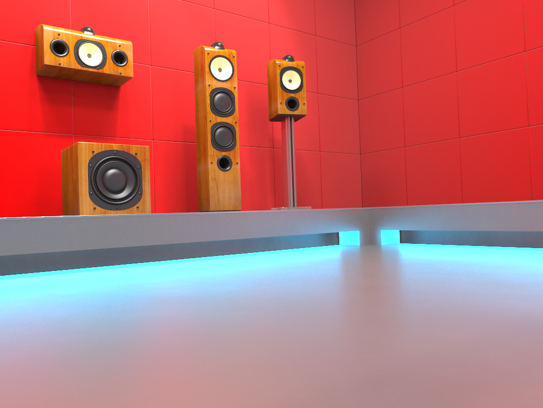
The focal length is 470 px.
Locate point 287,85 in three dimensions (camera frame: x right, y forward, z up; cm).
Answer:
(11, 316, 79)

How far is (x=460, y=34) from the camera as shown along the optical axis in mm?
3506

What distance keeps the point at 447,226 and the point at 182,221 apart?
151 cm

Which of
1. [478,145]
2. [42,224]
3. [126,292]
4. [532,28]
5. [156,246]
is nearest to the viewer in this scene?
[126,292]

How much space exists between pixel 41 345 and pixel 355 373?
1.92ft

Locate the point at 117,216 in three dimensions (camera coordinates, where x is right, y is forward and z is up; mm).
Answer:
(-713, 2185, -58)

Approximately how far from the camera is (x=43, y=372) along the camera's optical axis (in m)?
0.71

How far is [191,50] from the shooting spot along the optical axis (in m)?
3.33

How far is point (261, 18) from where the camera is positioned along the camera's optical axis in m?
3.71

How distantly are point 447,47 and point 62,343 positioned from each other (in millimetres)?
3533

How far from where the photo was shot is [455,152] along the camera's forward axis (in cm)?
355

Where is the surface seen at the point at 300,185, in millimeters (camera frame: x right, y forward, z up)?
(243, 3884, 151)

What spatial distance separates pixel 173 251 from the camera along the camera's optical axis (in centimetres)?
256

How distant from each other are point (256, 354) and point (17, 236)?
1.56m

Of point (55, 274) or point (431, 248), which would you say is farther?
point (431, 248)

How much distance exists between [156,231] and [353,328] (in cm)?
155

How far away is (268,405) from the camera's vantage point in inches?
22.2

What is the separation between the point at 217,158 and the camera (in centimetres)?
282

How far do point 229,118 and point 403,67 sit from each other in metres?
1.82

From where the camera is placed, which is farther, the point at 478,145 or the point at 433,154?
the point at 433,154

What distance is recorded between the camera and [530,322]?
916 millimetres

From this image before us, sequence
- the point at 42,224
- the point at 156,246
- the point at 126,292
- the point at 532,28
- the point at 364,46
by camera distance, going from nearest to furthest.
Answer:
1. the point at 126,292
2. the point at 42,224
3. the point at 156,246
4. the point at 532,28
5. the point at 364,46

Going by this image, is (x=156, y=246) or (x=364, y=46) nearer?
(x=156, y=246)
